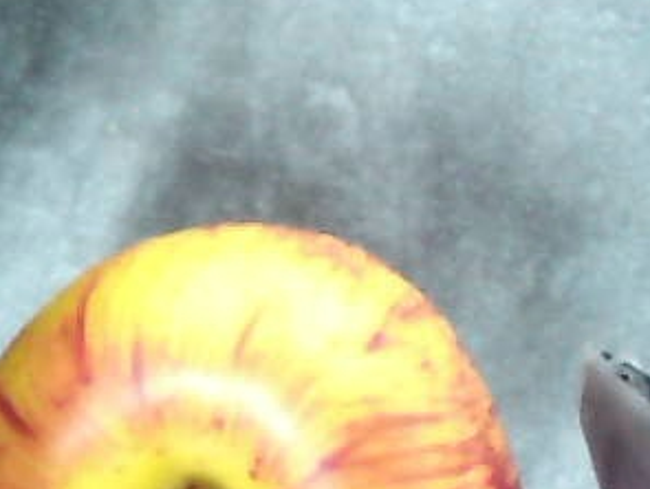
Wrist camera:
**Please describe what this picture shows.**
The picture shows part of a yellow and red apple in front of a blurry, mottled grey surface, with the tip of a pale object at the lower right.

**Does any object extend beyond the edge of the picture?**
Yes, it does.

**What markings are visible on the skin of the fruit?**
The skin bears reddish streaks and small specks over a yellow base.

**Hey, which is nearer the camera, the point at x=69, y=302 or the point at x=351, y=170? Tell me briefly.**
Should be the point at x=69, y=302.

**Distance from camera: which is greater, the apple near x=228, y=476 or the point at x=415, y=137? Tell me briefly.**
Looks like the point at x=415, y=137.

